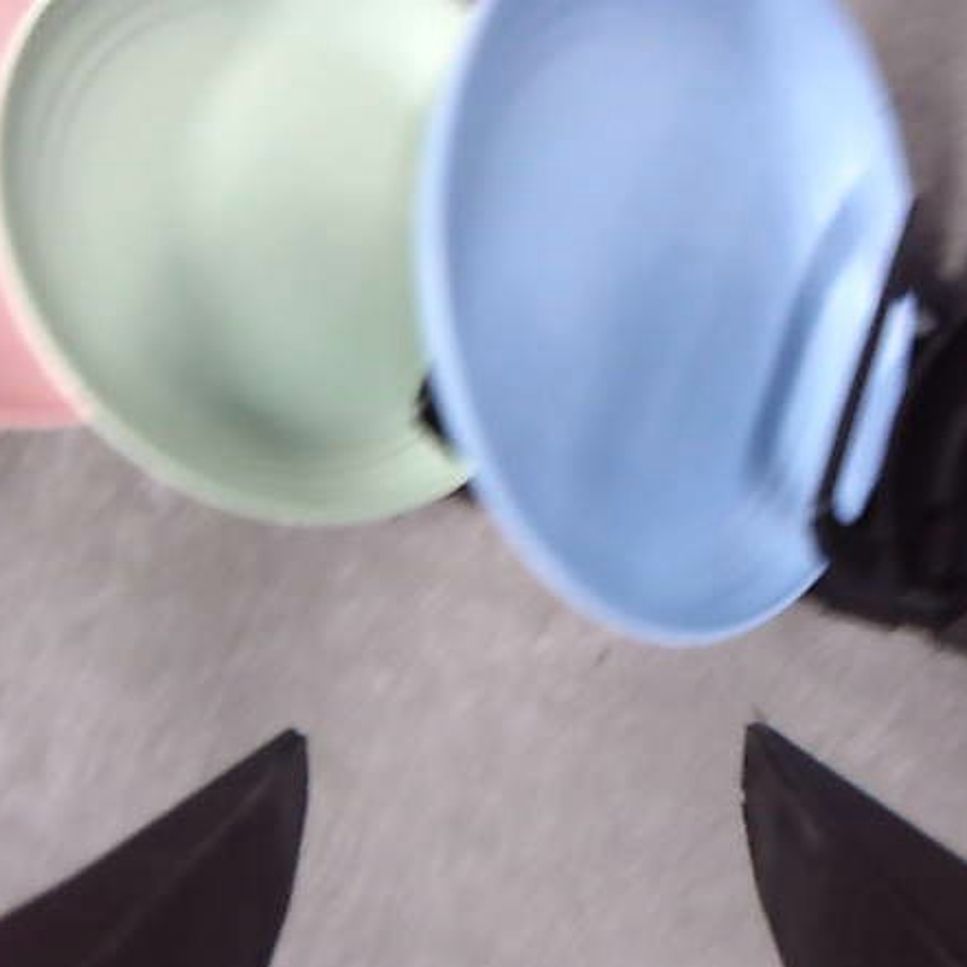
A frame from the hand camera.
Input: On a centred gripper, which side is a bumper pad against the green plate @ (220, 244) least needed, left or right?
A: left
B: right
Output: B
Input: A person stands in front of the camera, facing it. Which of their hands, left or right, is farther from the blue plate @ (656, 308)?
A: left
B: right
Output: B
